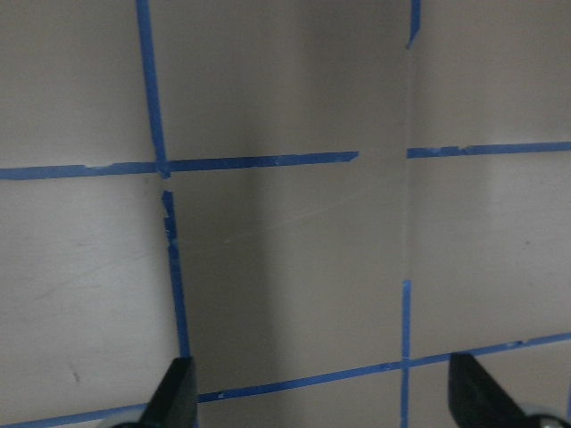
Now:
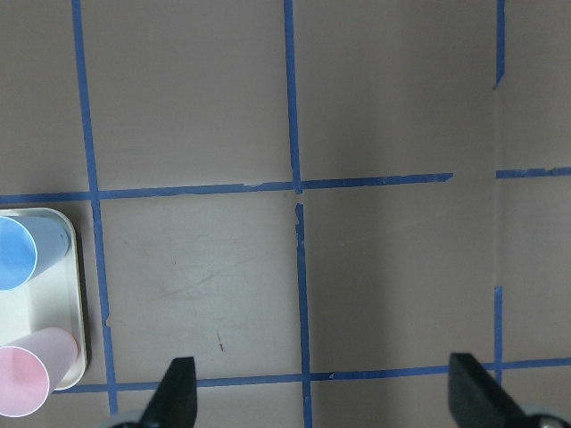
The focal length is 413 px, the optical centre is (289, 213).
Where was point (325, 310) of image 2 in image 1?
[207, 321]
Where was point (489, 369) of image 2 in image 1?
[396, 369]
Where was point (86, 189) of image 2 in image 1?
out of view
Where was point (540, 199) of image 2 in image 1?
[453, 181]
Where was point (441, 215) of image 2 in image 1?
[344, 202]
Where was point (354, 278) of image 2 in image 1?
[242, 281]
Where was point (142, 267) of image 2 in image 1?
out of view
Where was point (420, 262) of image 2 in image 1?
[320, 258]
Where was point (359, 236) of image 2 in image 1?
[247, 231]
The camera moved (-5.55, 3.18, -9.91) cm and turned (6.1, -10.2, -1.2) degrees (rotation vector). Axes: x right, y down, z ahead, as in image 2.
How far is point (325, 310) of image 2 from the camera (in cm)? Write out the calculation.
Same point in image 1: (207, 321)
Lens distortion: small
Without the rotation = (207, 321) rotated by (-6.1, 10.2, 1.2) degrees = (277, 366)
Parallax in y = 366 - 310 = 56 px
Pixels from centre = 366 - 213 = 153 px
Depth = (focal length * move down - pixels from centre * move ahead) / parallax = (413 * 3.18 - 153 * (-9.91)) / 56 = (1313.34 - (-1516.23)) / 56 = 2829.57 / 56 = 50.5 cm
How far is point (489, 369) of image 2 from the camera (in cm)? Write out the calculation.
Same point in image 1: (396, 369)
Lens distortion: small
Without the rotation = (396, 369) rotated by (-6.1, 10.2, 1.2) degrees = (483, 438)
Parallax in y = 438 - 369 = 69 px
Pixels from centre = 438 - 213 = 225 px
Depth = (focal length * move down - pixels from centre * move ahead) / parallax = (413 * 3.18 - 225 * (-9.91)) / 69 = (1313.34 - (-2229.75)) / 69 = 3543.09 / 69 = 51.3 cm
